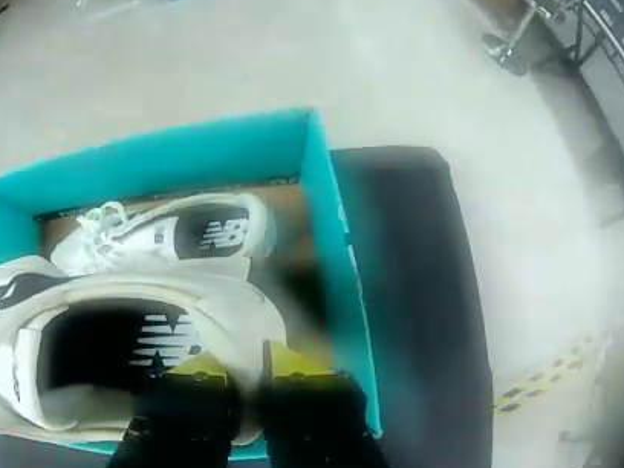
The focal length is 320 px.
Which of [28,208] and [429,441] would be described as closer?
[28,208]

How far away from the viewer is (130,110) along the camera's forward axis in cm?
123.7

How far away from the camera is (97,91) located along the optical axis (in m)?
1.250

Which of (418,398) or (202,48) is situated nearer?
(418,398)

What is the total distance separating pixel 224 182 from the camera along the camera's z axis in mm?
375

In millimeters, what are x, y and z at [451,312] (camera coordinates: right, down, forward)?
(194, 106, 403)

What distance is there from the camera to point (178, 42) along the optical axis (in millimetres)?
1359

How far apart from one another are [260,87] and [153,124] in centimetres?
50.7

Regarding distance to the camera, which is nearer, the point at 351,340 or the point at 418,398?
the point at 351,340

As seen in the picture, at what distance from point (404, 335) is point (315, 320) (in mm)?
120

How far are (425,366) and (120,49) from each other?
6.292 ft

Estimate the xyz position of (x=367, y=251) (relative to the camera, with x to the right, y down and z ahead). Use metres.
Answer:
(0.072, 0.022, 0.410)

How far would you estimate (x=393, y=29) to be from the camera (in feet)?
5.083

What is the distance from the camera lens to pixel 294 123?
28.7 centimetres

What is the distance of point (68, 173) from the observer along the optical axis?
0.265 metres

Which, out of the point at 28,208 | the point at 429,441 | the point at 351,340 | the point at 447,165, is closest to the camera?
the point at 351,340

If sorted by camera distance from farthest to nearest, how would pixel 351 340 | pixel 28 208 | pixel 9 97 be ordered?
pixel 9 97
pixel 28 208
pixel 351 340

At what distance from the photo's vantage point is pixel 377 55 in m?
1.473

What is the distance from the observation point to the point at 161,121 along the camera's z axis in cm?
124.0

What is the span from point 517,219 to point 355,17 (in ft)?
4.510

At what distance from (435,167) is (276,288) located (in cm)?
28.7

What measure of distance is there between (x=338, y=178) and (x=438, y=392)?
32.2 cm

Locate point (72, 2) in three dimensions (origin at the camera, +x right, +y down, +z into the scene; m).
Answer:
(-1.702, -1.778, 1.441)
